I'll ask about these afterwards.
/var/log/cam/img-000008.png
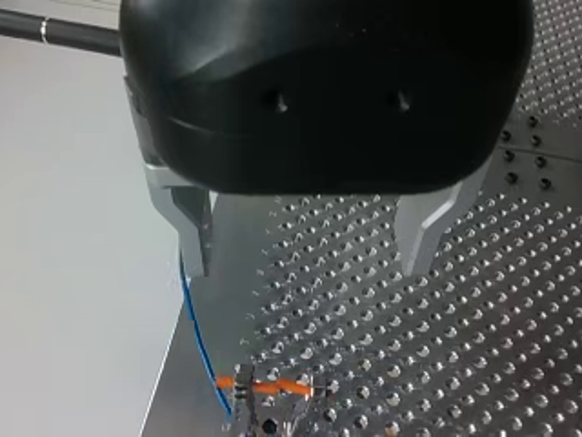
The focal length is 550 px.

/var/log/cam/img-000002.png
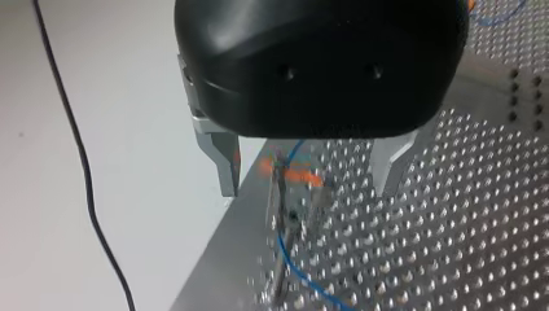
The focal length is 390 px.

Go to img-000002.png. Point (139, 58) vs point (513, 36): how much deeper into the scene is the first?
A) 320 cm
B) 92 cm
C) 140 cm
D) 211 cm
B

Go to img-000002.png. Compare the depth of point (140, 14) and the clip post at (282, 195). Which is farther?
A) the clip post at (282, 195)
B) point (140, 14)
B

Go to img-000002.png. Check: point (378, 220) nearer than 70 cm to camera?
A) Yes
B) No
A

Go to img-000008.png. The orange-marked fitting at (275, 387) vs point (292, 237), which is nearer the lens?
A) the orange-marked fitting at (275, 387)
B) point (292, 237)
A

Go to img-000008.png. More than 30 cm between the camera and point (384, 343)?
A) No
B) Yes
B

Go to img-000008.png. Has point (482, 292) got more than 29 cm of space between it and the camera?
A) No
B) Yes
B

